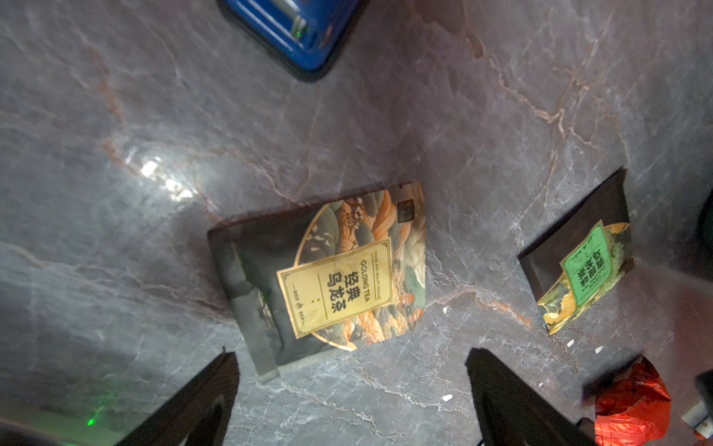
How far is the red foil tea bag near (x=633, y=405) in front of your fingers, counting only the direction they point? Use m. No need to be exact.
Roughly 0.07 meters ahead of the tips.
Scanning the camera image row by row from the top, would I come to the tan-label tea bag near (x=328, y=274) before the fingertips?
Yes.
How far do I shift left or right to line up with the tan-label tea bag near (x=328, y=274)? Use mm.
Estimate: 11 millimeters to the left.
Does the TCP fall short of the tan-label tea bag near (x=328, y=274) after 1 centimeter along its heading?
Yes.
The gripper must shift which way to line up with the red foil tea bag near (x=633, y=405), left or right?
Right, that's it.
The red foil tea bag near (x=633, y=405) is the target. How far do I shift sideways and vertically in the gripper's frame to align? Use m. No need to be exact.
Move the gripper 0.25 meters to the right and 0.15 meters down.
